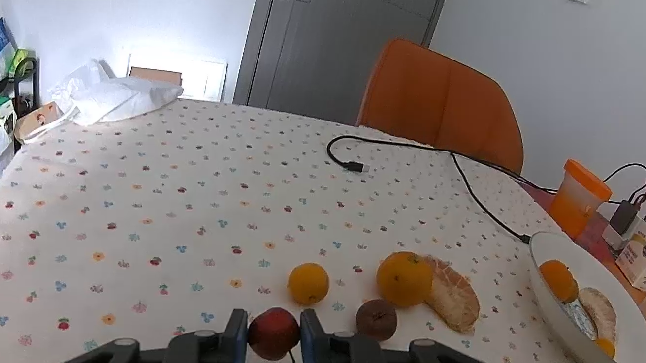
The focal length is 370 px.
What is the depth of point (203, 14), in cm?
138.2
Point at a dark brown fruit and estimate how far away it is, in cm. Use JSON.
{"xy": [377, 318], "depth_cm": 20.4}
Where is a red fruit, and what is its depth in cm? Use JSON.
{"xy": [273, 334], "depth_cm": 12.8}
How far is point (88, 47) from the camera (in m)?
1.374
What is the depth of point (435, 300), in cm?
24.4
